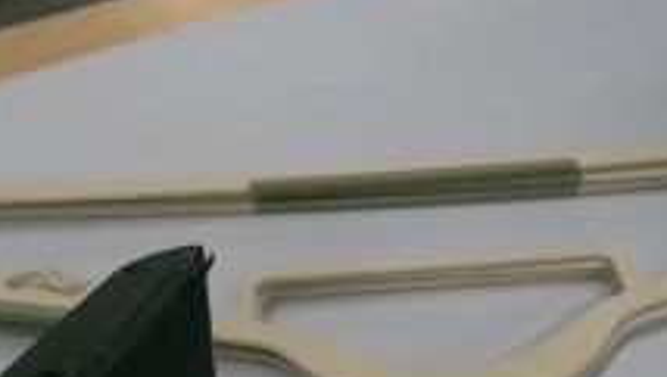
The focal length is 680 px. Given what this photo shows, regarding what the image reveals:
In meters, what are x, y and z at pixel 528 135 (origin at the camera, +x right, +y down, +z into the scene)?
(0.101, -0.027, 0.346)

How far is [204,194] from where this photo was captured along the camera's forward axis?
1.017ft

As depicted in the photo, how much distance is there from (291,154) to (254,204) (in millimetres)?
40

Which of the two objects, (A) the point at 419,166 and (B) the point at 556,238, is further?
(A) the point at 419,166

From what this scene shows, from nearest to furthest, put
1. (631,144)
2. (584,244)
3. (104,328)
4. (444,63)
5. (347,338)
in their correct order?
(104,328) → (347,338) → (584,244) → (631,144) → (444,63)

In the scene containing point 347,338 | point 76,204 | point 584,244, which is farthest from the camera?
point 76,204

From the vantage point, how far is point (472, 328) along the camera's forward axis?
0.843ft

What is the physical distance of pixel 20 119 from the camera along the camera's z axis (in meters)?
0.361

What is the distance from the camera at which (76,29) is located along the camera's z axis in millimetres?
466

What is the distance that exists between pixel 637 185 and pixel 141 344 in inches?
11.57

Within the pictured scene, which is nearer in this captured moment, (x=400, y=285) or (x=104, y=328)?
(x=104, y=328)

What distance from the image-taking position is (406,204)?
1.017 ft

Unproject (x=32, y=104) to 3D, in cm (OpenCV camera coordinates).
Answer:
(-15.5, -4.3, 37.2)

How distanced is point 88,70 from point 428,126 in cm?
19.1

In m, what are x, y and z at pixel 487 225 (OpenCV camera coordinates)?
(0.069, 0.017, 0.299)

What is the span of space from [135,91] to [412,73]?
0.497 feet

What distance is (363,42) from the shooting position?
415 mm

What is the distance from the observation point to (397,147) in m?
0.340

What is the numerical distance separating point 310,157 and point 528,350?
144 mm

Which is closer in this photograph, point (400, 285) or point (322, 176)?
point (400, 285)

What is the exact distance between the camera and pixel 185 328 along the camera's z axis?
0.284ft

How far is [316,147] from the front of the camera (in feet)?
1.119

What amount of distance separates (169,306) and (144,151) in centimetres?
27.1
